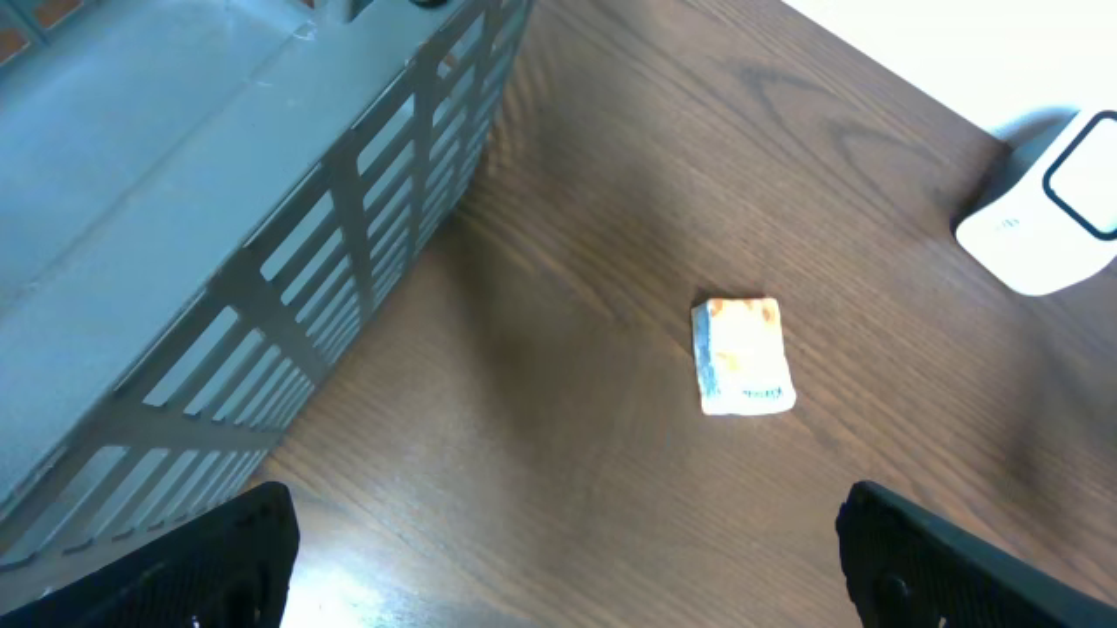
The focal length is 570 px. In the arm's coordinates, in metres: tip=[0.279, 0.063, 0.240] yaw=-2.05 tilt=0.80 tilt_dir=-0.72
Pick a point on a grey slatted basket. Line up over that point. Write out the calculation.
Grey slatted basket: at (152, 398)
Spot straight below the gripper: (457, 504)
Error right in the picture: about -0.083 m
Error up in the picture: about 0.023 m
Picture right, in the arm's axes = (cos(yaw), sin(yaw)) = (cos(-2.05), sin(-2.05)) = (-0.461, -0.887)
Picture up, in the arm's axes = (-sin(yaw), cos(yaw)) = (0.887, -0.461)
Move = error right * picture right + error up * picture up = -0.083 * (-0.461, -0.887) + 0.023 * (0.887, -0.461) = (0.059, 0.063) m
Target = tip + move = (0.279, 0.063) + (0.059, 0.063) = (0.338, 0.126) m
Length of the move = sqrt(0.059^2 + 0.063^2) = 0.086 m
Lined up before the move (within 0.02 m)? 0.086 >= 0.02, so no
